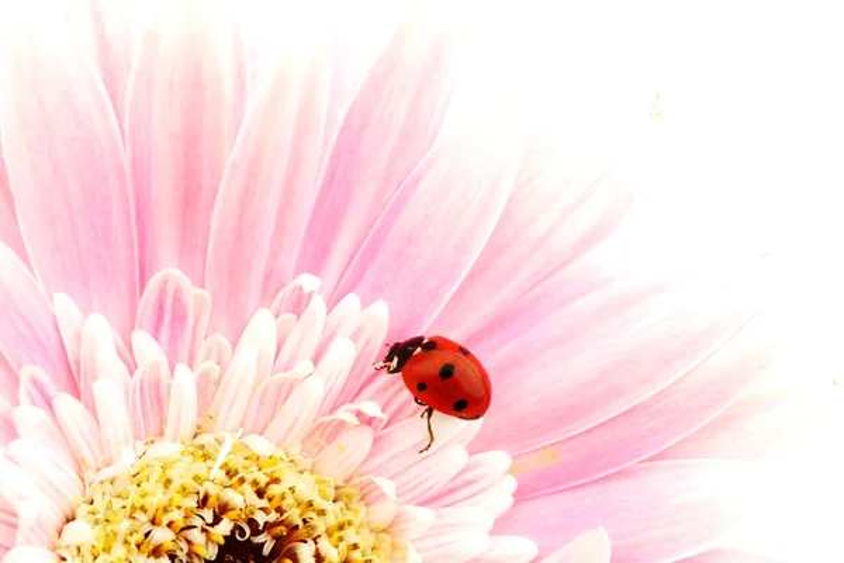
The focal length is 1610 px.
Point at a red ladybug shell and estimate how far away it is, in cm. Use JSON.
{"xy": [448, 379], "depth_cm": 10.4}
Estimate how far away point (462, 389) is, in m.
0.10
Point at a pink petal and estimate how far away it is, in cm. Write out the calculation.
Location: (269, 185)
Opposite edges: (229, 334), (311, 30)
Apparent size = √((311 − 229)² + (334 − 30)²) = 315 px
True size ≈ 2.0 cm
Distance from the camera = focal length × true size / apparent size = 1610 × 2.0 / 315 = 10.2 cm
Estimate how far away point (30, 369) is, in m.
0.10
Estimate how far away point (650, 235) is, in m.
0.12
